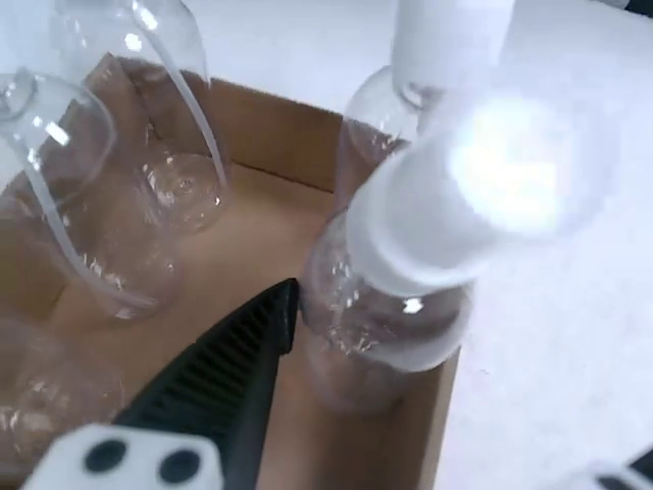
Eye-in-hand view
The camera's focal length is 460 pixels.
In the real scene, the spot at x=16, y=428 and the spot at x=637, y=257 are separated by 291 mm, point to point.
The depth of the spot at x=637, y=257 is 240 mm.
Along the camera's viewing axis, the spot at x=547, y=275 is 231 mm out.
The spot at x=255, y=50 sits 293 mm from the camera.
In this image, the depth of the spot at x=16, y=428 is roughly 170 mm.
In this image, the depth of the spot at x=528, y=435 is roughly 193 mm.
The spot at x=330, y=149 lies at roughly 202 mm from the camera.
